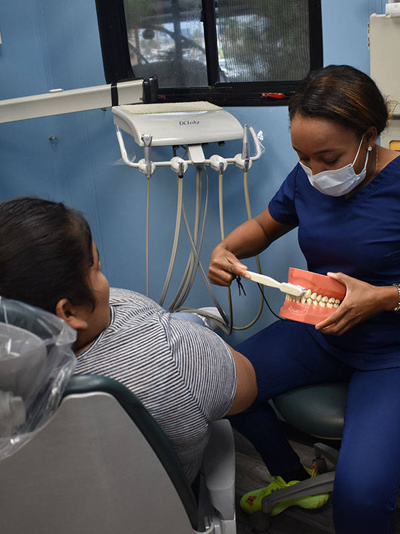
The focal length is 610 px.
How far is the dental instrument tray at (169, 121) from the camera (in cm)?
180.4
